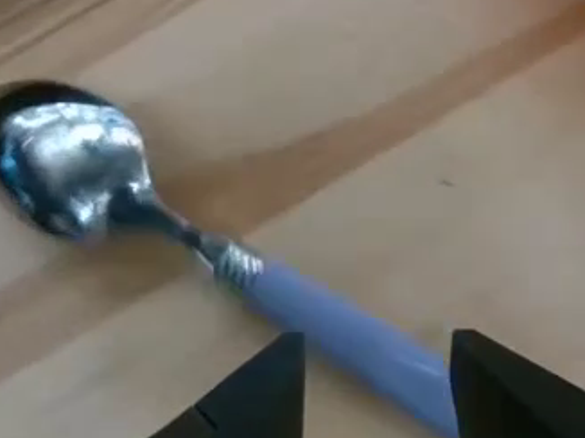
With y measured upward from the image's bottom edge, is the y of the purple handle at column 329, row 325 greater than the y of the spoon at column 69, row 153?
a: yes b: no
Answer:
b
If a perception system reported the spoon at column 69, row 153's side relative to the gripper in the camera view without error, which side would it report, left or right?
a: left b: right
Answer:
a
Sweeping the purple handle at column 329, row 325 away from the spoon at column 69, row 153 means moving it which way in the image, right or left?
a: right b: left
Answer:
a
